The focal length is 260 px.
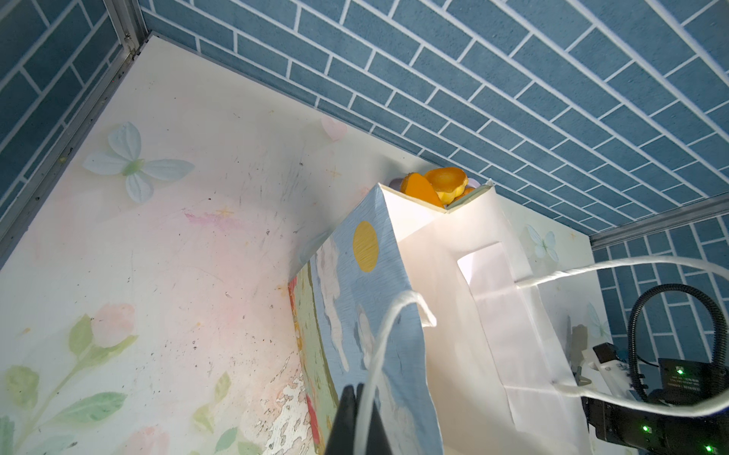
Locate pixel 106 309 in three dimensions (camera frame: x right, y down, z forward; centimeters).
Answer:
(-28.4, 6.5, 29.1)

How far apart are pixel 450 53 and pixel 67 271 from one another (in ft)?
1.896

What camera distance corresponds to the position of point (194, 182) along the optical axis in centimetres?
37.1

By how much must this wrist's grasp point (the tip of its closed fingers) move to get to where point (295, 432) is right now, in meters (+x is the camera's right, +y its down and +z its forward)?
(-0.077, 0.171, 0.236)

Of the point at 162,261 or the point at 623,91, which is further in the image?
the point at 623,91

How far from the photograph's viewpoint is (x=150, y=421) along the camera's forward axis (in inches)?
10.89

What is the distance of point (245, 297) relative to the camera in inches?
13.81

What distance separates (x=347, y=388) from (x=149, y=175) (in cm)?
40.6

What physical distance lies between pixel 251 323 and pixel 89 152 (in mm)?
296

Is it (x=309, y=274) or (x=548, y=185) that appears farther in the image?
(x=548, y=185)

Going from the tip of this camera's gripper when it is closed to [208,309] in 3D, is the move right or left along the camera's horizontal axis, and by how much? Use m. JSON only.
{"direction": "left", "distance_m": 0.189}

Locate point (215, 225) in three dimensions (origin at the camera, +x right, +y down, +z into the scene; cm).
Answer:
(-19.9, -2.9, 36.4)

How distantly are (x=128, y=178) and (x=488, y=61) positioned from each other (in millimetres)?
549

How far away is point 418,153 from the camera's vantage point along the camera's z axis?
23.44 inches

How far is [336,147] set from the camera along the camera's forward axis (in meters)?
0.490

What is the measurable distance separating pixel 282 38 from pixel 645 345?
1.049 m

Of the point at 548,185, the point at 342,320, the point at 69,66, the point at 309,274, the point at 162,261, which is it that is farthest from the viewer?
the point at 548,185

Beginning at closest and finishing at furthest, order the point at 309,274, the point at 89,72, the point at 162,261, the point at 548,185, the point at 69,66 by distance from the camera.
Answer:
the point at 309,274, the point at 162,261, the point at 69,66, the point at 89,72, the point at 548,185

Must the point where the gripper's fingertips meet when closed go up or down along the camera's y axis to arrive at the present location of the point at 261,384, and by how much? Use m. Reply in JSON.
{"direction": "down", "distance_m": 0.114}

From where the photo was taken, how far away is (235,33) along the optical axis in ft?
1.393

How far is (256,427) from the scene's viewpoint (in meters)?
0.314

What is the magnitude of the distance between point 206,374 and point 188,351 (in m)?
0.033

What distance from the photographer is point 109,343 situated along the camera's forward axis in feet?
0.929

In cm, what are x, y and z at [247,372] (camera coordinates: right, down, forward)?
(-13.8, 14.9, 32.7)

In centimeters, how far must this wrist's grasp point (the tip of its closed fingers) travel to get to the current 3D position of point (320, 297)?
14.6

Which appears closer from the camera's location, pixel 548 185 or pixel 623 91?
pixel 623 91

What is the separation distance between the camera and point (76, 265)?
0.293 m
